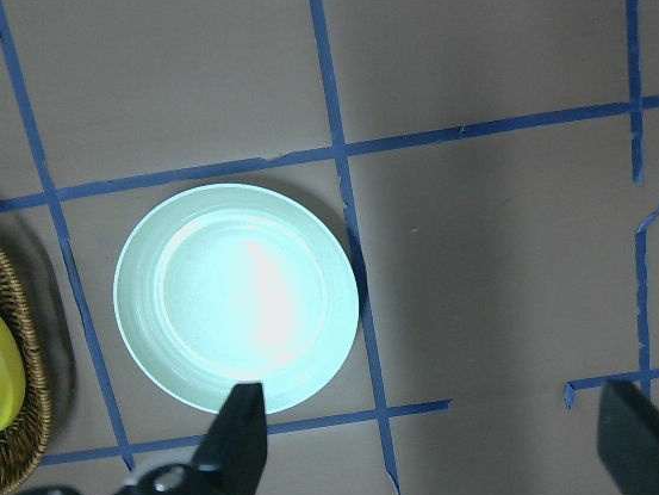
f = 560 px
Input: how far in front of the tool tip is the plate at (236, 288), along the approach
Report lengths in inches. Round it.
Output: 12 in
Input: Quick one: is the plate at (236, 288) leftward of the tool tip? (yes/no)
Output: Yes
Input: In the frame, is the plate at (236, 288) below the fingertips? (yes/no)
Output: No
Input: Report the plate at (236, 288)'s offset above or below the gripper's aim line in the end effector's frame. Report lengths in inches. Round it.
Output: Down by 2 in
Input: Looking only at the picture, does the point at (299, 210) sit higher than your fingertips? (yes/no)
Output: Yes
